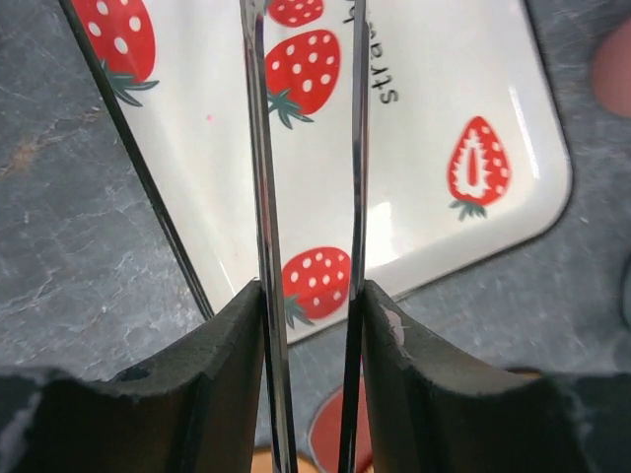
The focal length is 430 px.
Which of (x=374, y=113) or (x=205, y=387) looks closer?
(x=205, y=387)

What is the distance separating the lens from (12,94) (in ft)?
0.818

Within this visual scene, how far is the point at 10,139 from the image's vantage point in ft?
0.827

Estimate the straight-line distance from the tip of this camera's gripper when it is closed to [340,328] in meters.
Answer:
0.156

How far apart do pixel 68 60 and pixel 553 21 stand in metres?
0.316

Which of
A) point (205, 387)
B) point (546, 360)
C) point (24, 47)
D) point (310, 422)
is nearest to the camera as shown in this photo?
point (205, 387)

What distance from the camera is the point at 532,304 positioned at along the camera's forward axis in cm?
31.6

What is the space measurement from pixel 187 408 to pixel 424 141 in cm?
25.9

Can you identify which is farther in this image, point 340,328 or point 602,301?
point 602,301

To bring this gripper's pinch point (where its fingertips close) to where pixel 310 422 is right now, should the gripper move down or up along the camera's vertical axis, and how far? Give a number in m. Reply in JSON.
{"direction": "down", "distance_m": 0.113}

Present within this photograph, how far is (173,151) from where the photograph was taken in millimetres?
261

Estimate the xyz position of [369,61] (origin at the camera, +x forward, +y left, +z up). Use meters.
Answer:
(0.273, -0.035, 0.112)

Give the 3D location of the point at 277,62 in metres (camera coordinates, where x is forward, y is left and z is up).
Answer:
(0.265, 0.024, 0.108)

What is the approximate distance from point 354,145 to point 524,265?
155 mm

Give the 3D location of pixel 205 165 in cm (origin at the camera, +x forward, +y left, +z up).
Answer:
(26.6, 6.8, 4.4)

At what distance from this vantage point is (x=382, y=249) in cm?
29.0

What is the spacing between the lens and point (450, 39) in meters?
0.278

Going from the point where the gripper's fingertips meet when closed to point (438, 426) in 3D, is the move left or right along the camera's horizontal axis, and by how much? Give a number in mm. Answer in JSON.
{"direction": "right", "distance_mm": 17}

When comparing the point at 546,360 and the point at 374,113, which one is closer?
the point at 374,113

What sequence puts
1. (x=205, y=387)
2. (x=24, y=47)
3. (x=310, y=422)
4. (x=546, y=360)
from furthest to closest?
(x=546, y=360)
(x=310, y=422)
(x=24, y=47)
(x=205, y=387)

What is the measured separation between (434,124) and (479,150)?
0.121 ft

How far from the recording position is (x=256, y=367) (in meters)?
0.118

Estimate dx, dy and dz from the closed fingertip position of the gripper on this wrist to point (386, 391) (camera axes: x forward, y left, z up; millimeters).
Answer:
(-58, -17, -14)

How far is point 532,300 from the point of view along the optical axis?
12.40 inches

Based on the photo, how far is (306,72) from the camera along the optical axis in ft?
0.881

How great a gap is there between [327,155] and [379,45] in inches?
3.04

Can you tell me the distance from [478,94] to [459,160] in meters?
0.045
